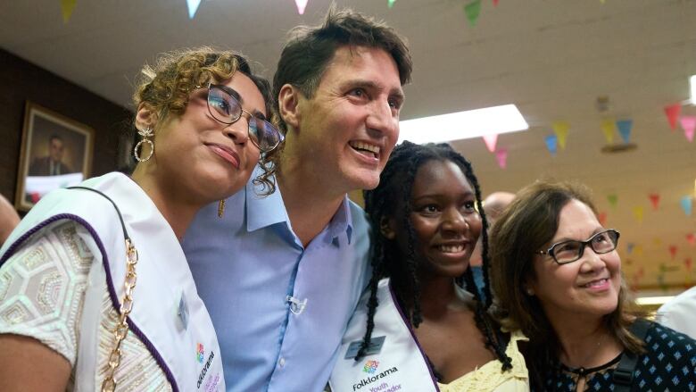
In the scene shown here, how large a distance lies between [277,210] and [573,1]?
2.91 meters

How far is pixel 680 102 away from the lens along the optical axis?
205 inches

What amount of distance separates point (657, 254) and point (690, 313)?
11516 millimetres

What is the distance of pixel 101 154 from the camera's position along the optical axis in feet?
17.0

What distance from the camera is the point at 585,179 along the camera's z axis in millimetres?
7477

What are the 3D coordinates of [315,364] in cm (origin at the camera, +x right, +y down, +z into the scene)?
(-9, 45, 160)

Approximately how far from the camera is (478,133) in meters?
5.98

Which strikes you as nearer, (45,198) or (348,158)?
(45,198)

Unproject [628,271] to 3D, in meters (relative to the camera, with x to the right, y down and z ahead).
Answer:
(6.37, 1.70, 13.67)

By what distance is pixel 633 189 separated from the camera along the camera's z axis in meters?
7.89

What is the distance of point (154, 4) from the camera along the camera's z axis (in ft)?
12.3

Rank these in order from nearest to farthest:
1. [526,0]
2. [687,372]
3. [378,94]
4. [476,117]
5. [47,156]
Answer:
[687,372] < [378,94] < [526,0] < [47,156] < [476,117]

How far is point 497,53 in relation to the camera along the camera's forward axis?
4.36 metres

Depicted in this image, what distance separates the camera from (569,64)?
4.54 meters

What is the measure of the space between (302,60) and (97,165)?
387cm

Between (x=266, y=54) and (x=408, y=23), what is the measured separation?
1.07m

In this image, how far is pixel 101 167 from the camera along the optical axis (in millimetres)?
5164

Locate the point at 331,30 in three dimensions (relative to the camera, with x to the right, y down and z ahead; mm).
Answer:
(-49, -488, 1779)

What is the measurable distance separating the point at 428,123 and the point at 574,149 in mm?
1787

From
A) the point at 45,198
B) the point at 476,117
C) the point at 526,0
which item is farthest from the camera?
the point at 476,117

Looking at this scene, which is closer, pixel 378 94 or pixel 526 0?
pixel 378 94

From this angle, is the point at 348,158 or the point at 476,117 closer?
the point at 348,158

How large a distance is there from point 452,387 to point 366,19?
3.52 ft
